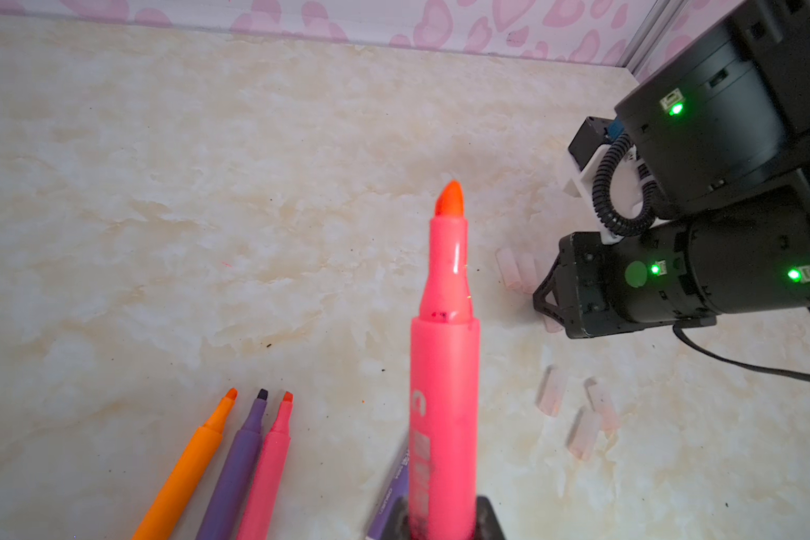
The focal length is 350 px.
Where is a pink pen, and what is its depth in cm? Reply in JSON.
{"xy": [443, 327], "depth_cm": 6.9}
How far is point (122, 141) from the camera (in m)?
0.29
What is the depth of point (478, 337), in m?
0.07
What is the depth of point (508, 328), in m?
0.32
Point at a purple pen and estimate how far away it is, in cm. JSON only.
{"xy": [237, 472], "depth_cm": 20.5}
